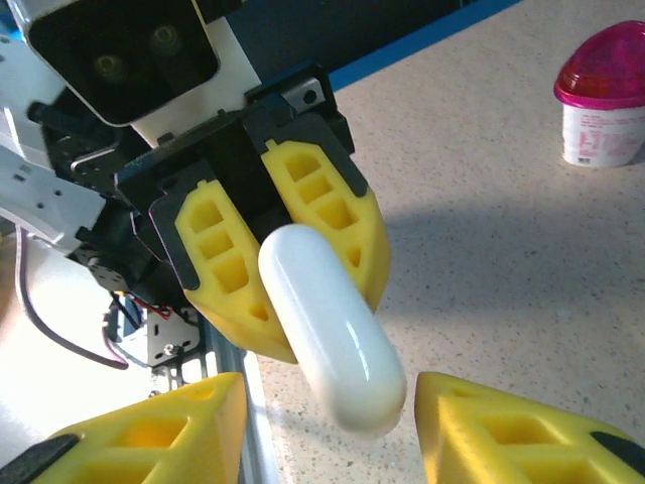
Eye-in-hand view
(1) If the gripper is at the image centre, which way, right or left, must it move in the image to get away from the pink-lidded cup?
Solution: left
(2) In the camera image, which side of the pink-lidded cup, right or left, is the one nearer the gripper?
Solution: left
